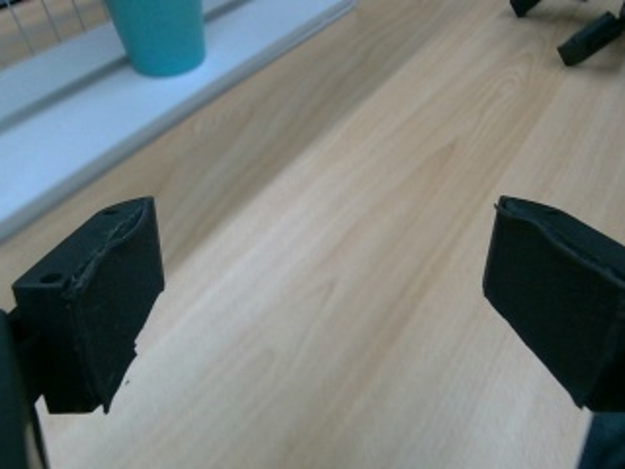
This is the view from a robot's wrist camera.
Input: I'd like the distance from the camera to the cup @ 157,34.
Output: 29.7 centimeters
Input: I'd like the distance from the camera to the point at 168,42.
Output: 30.3 centimeters
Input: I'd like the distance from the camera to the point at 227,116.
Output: 31.7 centimeters
